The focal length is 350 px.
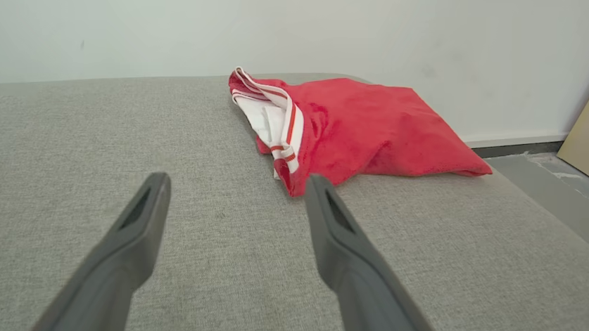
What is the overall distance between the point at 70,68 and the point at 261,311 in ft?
1.92

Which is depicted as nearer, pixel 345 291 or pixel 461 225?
pixel 345 291

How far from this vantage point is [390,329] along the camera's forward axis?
0.219 feet

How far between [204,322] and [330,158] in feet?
0.47

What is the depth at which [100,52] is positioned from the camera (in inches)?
22.04

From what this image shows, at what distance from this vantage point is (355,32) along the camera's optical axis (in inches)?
27.62

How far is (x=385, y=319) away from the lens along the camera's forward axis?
68mm

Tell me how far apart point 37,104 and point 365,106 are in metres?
0.33

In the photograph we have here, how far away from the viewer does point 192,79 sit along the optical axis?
0.41 meters

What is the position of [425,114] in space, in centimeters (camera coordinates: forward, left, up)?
(35.6, -12.6, 5.1)

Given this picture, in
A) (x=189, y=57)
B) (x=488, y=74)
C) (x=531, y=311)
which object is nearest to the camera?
(x=531, y=311)

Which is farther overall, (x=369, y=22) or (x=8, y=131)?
(x=369, y=22)

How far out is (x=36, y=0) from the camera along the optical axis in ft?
1.58

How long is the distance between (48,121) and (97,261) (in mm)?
291

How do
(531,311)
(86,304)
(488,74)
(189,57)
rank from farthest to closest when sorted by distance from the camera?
(488,74), (189,57), (531,311), (86,304)

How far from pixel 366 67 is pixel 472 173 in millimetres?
474

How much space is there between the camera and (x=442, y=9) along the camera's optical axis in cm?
73.5

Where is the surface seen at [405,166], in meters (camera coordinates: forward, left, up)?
(0.308, -0.092, 0.000)

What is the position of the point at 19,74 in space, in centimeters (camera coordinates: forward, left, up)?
(53.3, 48.4, 15.9)

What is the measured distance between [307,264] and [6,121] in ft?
0.98

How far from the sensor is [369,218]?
264mm

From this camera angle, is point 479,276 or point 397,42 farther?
point 397,42

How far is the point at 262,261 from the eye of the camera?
0.21 metres
